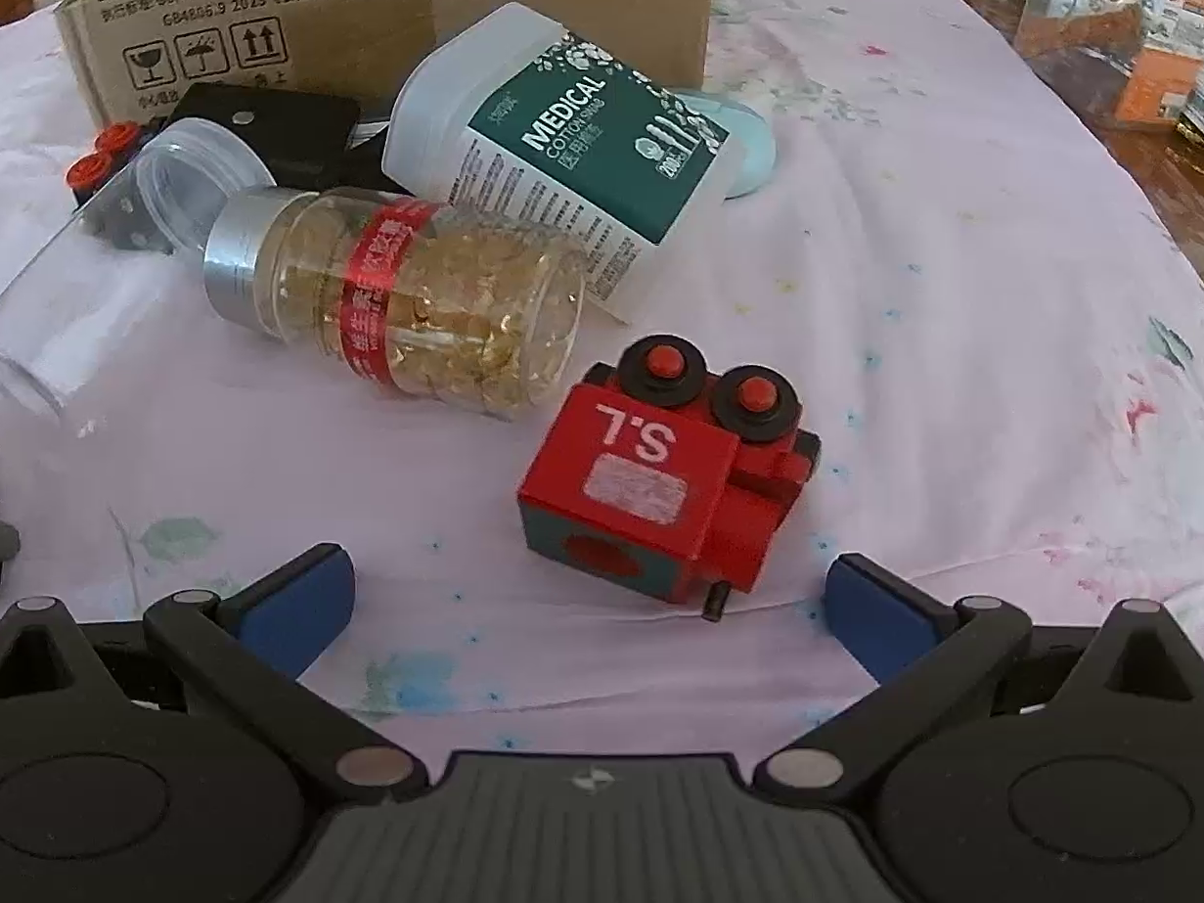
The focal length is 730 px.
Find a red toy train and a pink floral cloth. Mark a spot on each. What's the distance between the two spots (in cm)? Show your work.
Red toy train: at (662, 482), depth ≈ 13.5 cm
Pink floral cloth: at (1037, 407), depth ≈ 18.3 cm
Difference in the image plane ≈ 11.6 cm
Depth difference = 18.3 - 13.5 = 4.8 cm
Straight-line distance = √(difference in the image plane² + depth difference²) = √(11.6² + 4.8²) = 12.6 cm
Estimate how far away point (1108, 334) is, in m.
0.20
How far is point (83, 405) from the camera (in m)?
0.17
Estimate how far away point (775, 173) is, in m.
0.25
